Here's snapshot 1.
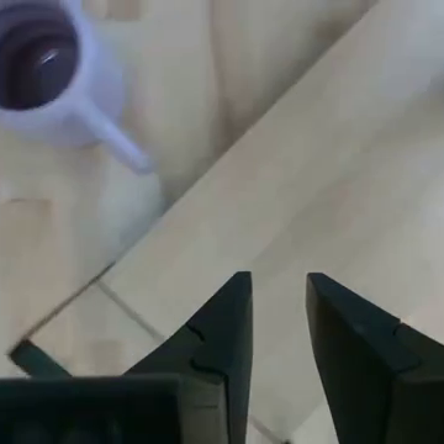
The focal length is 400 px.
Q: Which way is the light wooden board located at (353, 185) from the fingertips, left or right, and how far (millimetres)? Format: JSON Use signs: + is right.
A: {"right_mm": 69}
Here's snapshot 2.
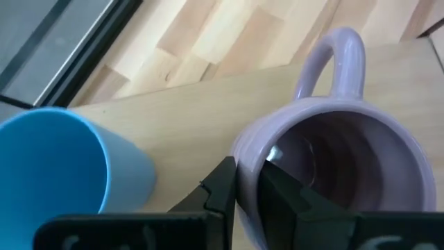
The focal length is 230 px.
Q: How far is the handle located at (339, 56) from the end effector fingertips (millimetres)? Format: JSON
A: {"value_mm": 69}
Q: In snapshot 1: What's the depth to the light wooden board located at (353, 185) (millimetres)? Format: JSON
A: {"value_mm": 317}
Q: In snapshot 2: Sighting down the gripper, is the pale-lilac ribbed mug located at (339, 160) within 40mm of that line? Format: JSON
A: {"value": false}
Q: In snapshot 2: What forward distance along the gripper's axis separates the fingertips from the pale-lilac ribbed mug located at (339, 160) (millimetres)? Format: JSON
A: {"value_mm": 30}
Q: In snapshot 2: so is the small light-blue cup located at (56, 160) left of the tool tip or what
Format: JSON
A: {"value": true}
